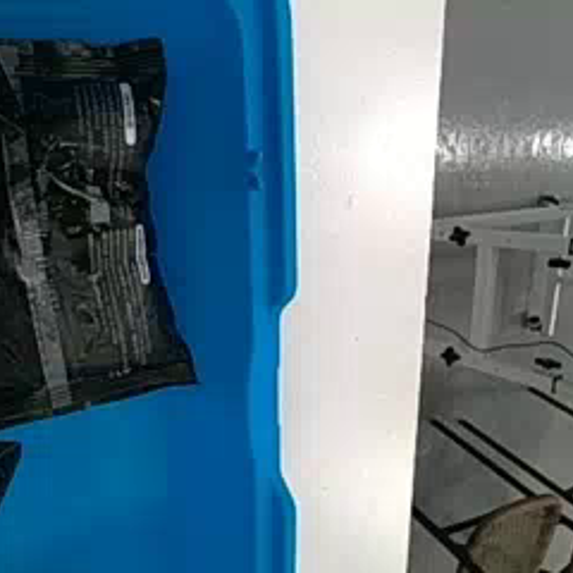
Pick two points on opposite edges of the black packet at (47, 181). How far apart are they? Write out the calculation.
Actual size ≈ 13.6 cm
Endpoints: (34, 41), (70, 412)
Size in the image = √((70 − 34)² + (412 − 41)²) = 373 px
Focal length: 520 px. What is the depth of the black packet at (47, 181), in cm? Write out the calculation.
Depth = focal length × actual size ÷ size in the image = 520 × 13.6 ÷ 373 = 19.0 cm
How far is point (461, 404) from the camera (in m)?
1.88
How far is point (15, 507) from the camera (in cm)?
22.8
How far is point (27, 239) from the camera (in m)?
0.18
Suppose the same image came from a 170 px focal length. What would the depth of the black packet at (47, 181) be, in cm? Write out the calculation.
Depth = focal length × actual size ÷ size in the image = 170 × 13.6 ÷ 373 = 6.2 cm
